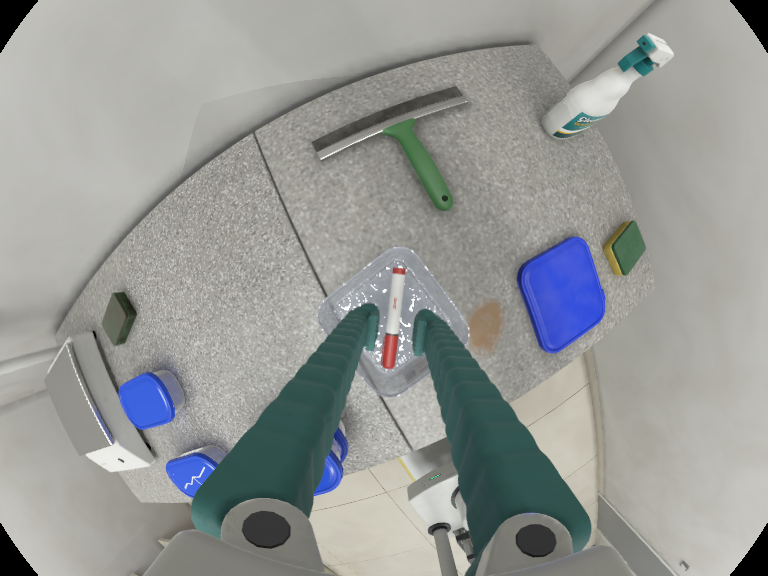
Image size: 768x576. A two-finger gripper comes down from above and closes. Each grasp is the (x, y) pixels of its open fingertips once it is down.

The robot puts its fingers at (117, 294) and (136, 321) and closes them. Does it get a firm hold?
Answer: Yes

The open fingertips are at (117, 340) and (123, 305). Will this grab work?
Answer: No

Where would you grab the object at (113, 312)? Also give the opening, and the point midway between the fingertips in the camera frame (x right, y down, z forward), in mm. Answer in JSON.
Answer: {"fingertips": [[119, 287], [139, 318]], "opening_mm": 88, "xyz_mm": [-490, 28, 356]}

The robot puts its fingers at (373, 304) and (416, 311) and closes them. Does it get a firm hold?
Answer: Yes

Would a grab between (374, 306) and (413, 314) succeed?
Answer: Yes

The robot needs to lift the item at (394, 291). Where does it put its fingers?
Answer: [[379, 316], [407, 319]]

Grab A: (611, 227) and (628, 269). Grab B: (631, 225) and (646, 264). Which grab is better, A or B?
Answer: A

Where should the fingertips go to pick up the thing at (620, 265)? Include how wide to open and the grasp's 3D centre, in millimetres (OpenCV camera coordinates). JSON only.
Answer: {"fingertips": [[603, 240], [616, 280]], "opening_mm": 79, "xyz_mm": [400, -48, 360]}

